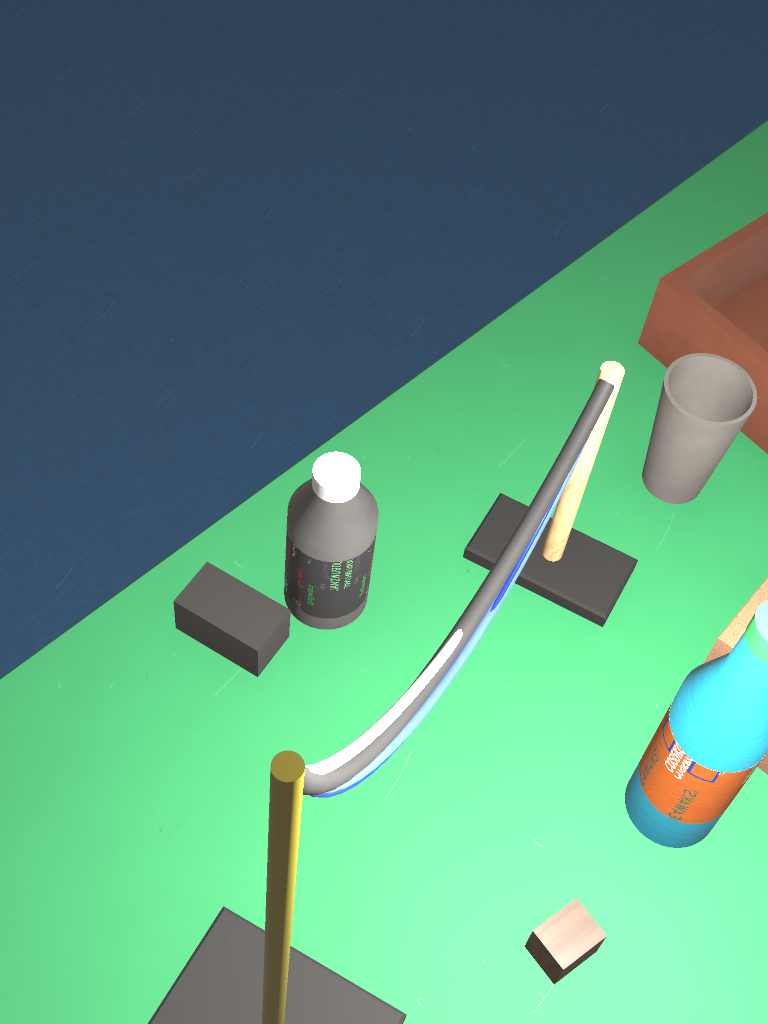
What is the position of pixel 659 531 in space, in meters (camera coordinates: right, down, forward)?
(0.204, 0.014, 1.018)

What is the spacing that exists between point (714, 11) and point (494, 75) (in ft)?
1.515

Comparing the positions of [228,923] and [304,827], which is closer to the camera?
[228,923]

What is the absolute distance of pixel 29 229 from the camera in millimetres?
1997

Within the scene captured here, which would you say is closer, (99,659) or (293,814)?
(293,814)

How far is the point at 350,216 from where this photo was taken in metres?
2.067

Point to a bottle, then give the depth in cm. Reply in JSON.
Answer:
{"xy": [330, 544], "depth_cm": 86.4}

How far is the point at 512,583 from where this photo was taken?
830mm

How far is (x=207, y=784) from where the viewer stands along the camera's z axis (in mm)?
875

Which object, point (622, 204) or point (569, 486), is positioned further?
point (622, 204)

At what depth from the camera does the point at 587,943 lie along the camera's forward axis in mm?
806

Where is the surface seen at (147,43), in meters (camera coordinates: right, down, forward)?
(-0.389, -0.771, 2.263)

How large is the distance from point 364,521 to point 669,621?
250 millimetres

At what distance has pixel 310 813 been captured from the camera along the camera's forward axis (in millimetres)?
869

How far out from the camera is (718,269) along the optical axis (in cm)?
110.2

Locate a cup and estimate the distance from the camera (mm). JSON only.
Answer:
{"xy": [689, 437], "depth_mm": 960}

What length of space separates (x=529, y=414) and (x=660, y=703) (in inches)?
10.19

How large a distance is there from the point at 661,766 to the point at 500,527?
0.236 m

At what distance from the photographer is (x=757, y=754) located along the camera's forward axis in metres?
0.768
